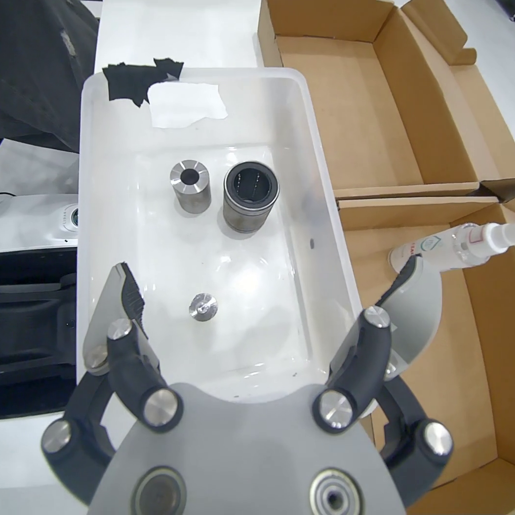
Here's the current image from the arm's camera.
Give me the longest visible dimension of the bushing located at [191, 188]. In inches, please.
roughly 2.3in

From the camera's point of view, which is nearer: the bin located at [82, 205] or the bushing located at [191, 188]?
the bin

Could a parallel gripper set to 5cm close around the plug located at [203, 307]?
yes

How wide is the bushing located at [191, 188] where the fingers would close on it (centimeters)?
roughly 3.5cm

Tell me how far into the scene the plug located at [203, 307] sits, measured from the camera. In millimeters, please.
roughly 201mm

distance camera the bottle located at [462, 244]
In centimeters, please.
roughly 19.7cm

